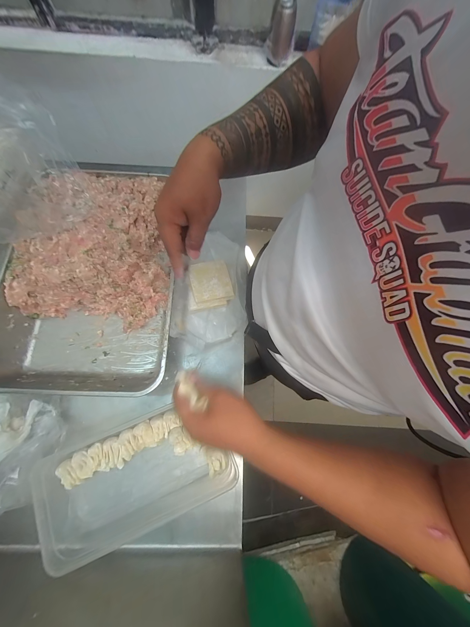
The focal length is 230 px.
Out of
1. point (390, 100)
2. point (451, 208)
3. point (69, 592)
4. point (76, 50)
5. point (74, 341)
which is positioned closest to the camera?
point (451, 208)

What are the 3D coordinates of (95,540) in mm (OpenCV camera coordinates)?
(-241, 392, 390)

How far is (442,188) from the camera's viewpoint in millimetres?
142

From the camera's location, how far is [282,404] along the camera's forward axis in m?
1.279

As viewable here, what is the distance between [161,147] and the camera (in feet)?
3.985

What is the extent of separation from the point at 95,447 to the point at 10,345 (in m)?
0.261

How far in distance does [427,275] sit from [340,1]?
3.218 feet

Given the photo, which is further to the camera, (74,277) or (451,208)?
(74,277)

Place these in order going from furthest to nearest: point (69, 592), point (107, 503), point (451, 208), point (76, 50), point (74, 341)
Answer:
point (76, 50)
point (74, 341)
point (107, 503)
point (69, 592)
point (451, 208)

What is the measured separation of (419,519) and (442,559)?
31 mm

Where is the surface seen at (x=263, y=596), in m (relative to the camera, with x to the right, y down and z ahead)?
(0.088, 0.863, 0.689)

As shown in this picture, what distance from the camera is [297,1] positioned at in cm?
66.1

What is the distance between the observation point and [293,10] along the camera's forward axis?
0.671m

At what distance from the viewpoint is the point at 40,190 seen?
483 millimetres

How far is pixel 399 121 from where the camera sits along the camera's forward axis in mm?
157

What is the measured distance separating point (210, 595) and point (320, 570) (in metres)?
0.849

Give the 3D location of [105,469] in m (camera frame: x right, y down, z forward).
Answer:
(-0.238, 0.286, 0.414)

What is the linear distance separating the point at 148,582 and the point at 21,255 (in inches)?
24.03

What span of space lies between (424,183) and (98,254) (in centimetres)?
52.0

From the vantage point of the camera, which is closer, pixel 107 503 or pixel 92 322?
pixel 107 503

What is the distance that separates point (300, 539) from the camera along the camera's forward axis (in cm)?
91.3

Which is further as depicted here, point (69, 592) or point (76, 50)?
point (76, 50)

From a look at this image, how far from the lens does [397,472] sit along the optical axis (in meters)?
0.258
